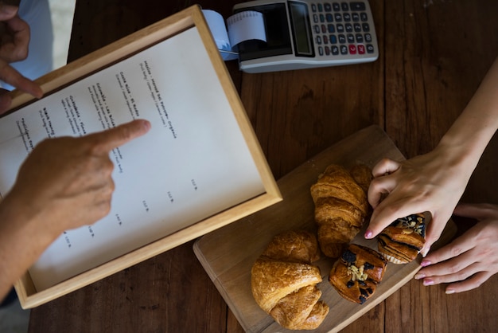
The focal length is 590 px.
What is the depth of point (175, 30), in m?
0.687
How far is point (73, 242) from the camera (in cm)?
68.6
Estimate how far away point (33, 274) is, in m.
0.682
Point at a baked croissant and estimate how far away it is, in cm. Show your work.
Location: (289, 281)
Endpoints: (283, 233), (297, 329)
Span in the image = √((297 − 283)² + (329 − 233)²) = 97 px
Real span ≈ 12.8 cm
Distance from the camera = focal length × real span ÷ span in the image = 590 × 12.8 ÷ 97 = 77.9 cm
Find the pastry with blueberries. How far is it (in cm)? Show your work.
Location: (357, 273)
Endpoints: (342, 296), (372, 249)
Span in the image = √((372 − 342)² + (296 − 249)²) = 56 px
Real span ≈ 7.3 cm
Distance from the camera = focal length × real span ÷ span in the image = 590 × 7.3 ÷ 56 = 76.9 cm
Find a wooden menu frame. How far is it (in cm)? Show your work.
Location: (191, 230)
Endpoints: (112, 273), (196, 5)
Span in the image = √((196 − 112)² + (273 − 5)²) = 281 px
Real span ≈ 31.7 cm
Distance from the camera = focal length × real span ÷ span in the image = 590 × 31.7 ÷ 281 = 66.6 cm
